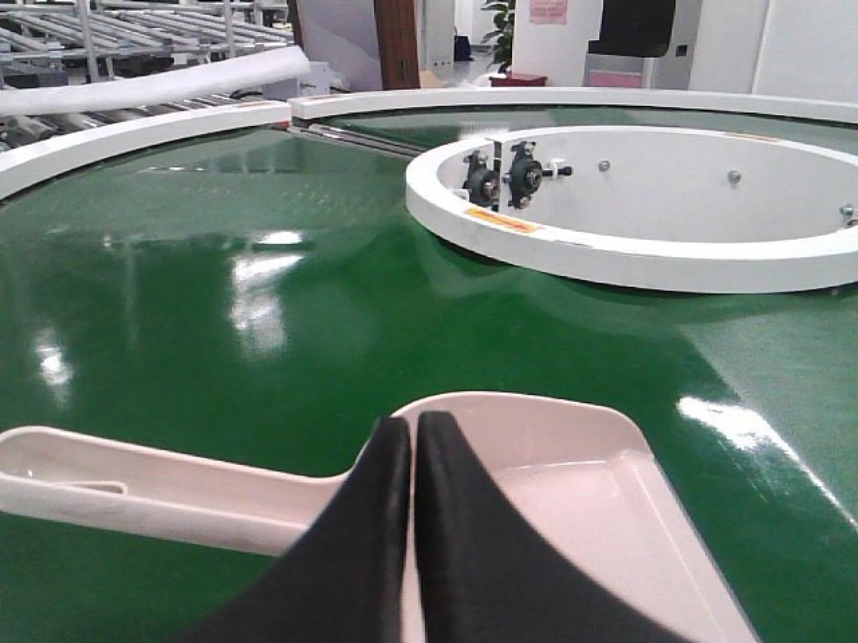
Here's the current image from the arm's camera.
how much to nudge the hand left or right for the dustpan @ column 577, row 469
right: 9.2 centimeters
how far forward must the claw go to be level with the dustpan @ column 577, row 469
about 19.5 centimeters
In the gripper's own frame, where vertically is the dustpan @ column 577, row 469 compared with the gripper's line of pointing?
down: 14.7 centimeters
